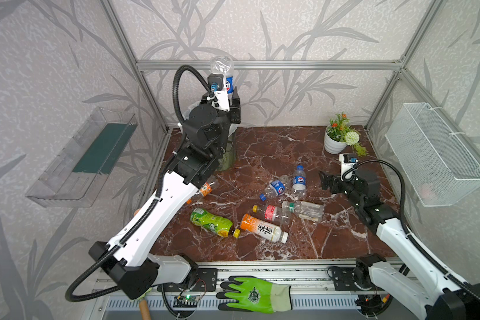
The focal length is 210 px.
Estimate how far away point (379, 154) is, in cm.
116.5
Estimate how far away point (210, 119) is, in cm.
42.1
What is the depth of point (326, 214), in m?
0.908
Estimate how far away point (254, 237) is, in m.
0.847
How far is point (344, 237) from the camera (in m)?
0.851
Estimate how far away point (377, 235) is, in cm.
57.1
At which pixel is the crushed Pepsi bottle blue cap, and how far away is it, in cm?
(277, 187), 94.0 cm
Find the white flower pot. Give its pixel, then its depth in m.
(333, 146), 1.053 m
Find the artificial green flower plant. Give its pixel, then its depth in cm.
(340, 128), 100.9 cm
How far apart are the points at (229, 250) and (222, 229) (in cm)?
8.5
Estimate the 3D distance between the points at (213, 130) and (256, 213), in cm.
57.2
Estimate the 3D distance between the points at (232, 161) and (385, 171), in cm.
78.3
